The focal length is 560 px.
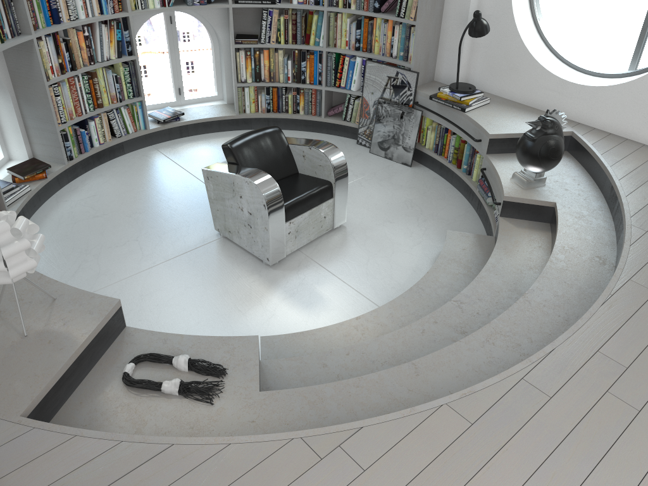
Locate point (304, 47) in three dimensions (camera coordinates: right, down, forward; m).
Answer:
(-0.20, -1.76, 5.54)

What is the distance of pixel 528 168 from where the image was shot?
3943 millimetres

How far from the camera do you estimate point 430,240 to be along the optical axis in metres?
4.35

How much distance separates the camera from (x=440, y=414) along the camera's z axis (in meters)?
2.16

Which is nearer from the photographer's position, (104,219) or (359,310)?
(359,310)

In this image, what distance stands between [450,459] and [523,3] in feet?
13.4

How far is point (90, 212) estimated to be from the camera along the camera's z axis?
4.58 meters

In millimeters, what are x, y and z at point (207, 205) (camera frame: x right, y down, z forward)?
(-974, -169, 4706)

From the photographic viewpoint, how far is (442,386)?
2.49 meters

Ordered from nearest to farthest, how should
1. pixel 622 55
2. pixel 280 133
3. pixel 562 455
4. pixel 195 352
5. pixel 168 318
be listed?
pixel 562 455, pixel 195 352, pixel 168 318, pixel 280 133, pixel 622 55

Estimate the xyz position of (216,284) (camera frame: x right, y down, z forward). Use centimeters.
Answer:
(-74, 40, 385)

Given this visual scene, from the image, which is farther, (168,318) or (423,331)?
(168,318)

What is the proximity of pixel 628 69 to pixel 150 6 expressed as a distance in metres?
19.0

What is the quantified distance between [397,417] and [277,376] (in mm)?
787

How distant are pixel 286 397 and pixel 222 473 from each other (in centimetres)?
54

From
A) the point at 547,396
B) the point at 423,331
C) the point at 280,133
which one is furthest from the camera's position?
the point at 280,133

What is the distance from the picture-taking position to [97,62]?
16.3 feet

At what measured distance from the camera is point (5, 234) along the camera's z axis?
2.27 meters

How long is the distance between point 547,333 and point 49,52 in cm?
421

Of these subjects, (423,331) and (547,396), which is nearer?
(547,396)

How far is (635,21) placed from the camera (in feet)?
68.8

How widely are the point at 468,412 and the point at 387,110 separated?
3680 millimetres

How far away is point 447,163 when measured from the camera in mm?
5109
